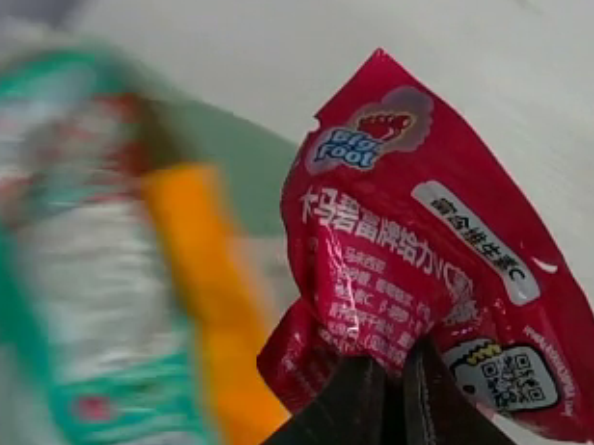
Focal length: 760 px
I'd like to know which is nearer the camera: pixel (199, 168) or pixel (155, 72).
pixel (199, 168)

Find the depth of pixel (591, 93). Report lengths in centimetres. Digits only.
41.5

Give the depth of pixel (587, 166) relative to the camera. Report lengths in centimetres. Digits only.
41.1

Who's farther from the camera here, pixel (247, 47) or pixel (172, 320)?
pixel (247, 47)

From the camera, how far is pixel (421, 253)? Report lengths in centimetres. Digits only.
13.3

